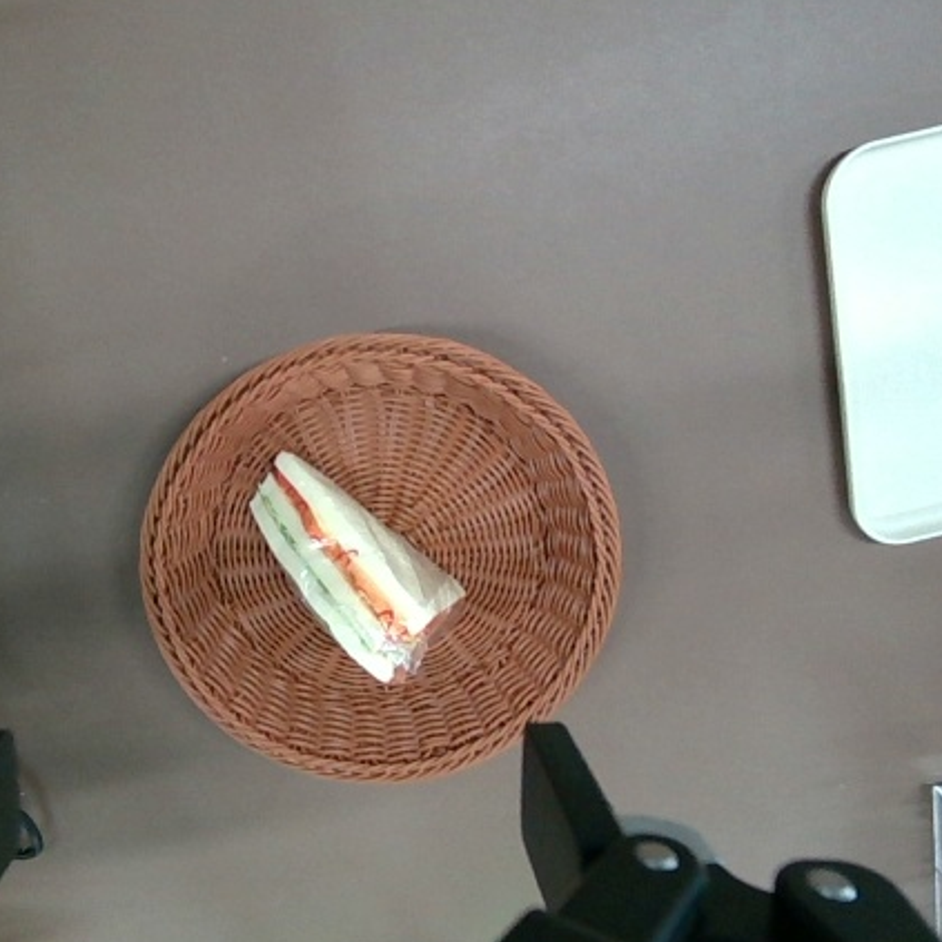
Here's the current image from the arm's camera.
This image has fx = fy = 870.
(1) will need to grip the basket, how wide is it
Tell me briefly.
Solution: That'd be about 29.2 cm.
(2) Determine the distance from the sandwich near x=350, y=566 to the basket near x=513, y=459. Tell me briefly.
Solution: Around 13.9 cm.
